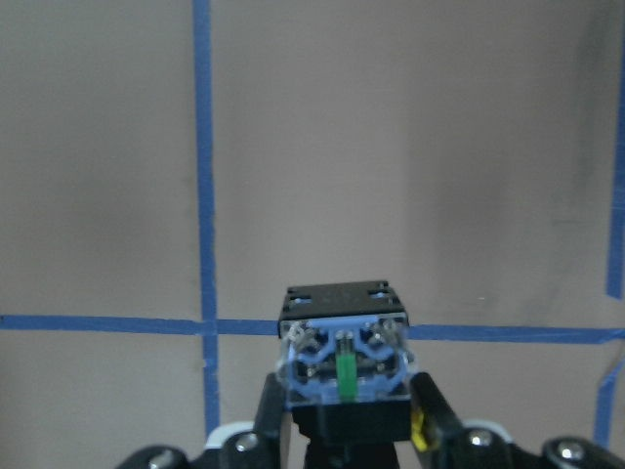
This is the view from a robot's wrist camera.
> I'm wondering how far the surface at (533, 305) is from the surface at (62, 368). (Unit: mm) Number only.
295
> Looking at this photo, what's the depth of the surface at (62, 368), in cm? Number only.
29.1
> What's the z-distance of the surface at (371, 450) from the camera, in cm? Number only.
12.6
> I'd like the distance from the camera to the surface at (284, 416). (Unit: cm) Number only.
12.4
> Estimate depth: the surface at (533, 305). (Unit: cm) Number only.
26.5
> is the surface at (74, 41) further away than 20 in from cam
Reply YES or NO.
NO
